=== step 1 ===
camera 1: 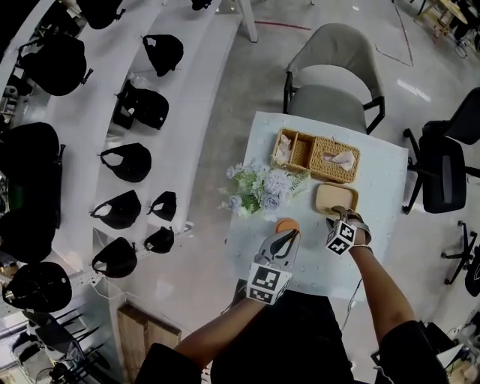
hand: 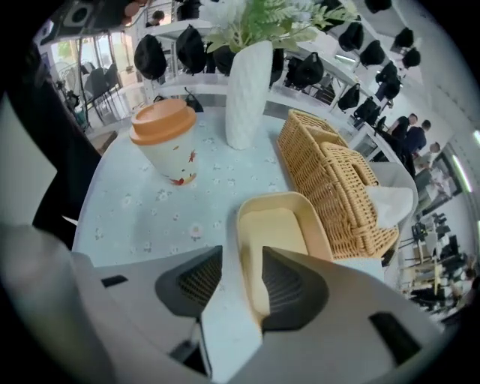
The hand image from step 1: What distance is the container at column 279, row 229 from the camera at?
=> I'd estimate 180 millimetres.
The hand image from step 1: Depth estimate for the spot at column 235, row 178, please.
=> It's 216 millimetres away.
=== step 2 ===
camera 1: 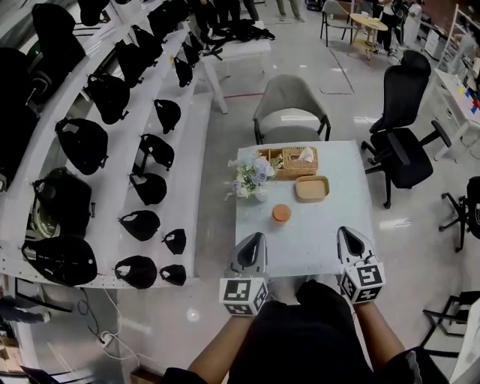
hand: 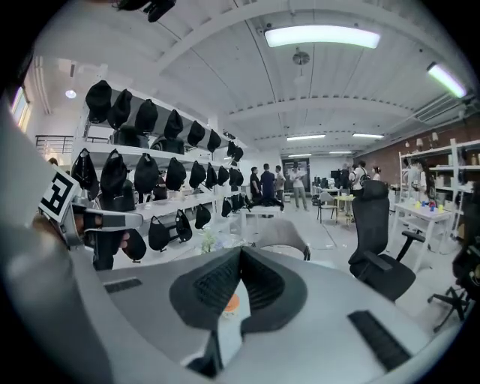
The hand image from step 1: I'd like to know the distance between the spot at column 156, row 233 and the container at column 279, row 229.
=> The distance is about 201 millimetres.
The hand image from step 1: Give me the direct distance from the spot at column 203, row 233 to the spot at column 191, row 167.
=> About 106 millimetres, straight-line.
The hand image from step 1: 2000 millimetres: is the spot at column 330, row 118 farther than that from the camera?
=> Nope
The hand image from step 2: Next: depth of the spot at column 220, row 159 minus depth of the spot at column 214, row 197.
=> Something like 1059 millimetres.
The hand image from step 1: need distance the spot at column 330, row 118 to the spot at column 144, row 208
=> Around 1304 millimetres.
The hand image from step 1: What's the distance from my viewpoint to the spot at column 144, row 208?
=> 162 millimetres from the camera.
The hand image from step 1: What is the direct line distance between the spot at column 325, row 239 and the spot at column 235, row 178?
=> That's roughly 180 millimetres.
